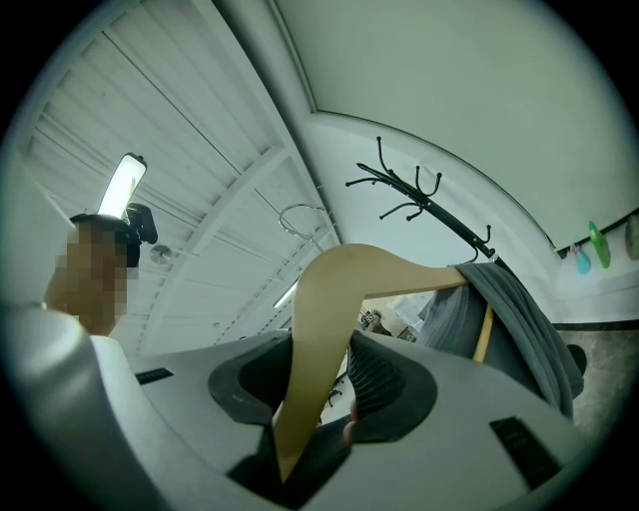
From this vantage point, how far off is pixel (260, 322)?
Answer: 363 cm.
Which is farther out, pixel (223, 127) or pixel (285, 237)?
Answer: Pixel (285, 237).
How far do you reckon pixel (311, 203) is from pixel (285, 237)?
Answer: 72 cm.
